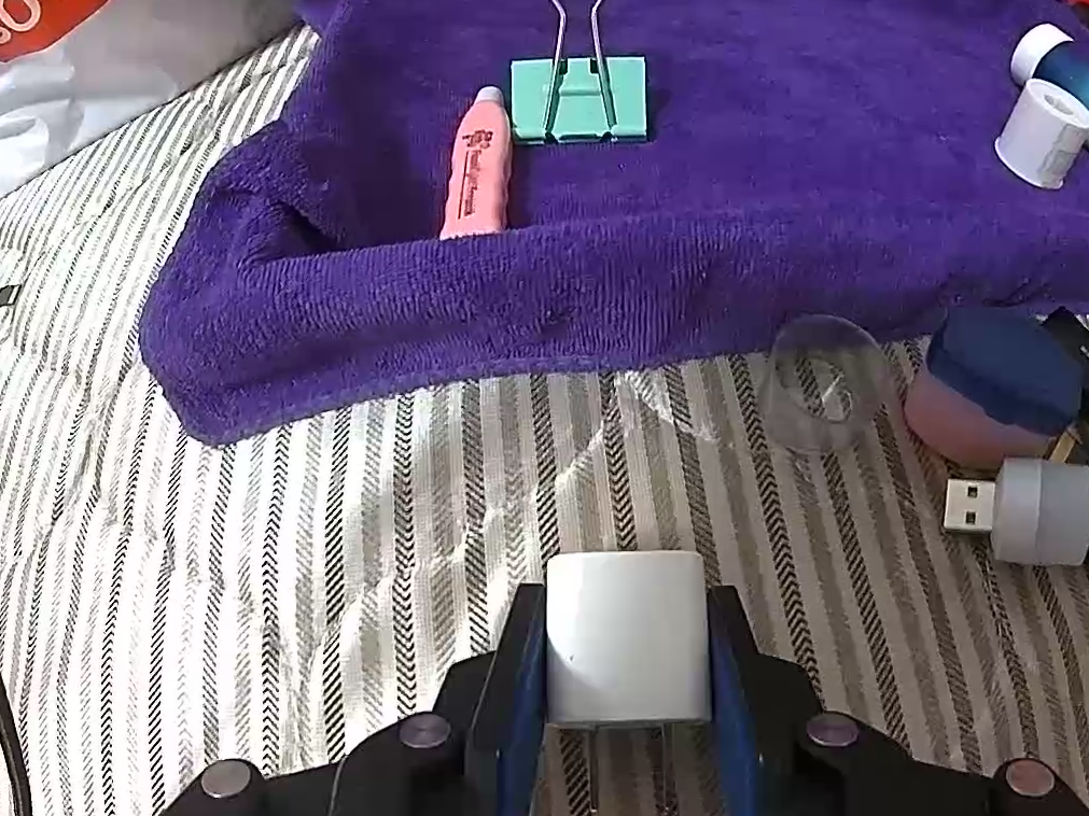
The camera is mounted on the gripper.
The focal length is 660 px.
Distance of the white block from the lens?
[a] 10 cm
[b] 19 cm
[a] 10 cm
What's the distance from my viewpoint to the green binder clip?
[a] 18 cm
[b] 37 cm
[a] 18 cm
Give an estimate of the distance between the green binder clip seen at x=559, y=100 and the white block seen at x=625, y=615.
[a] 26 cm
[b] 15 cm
[b] 15 cm
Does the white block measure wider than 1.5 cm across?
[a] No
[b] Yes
[b] Yes
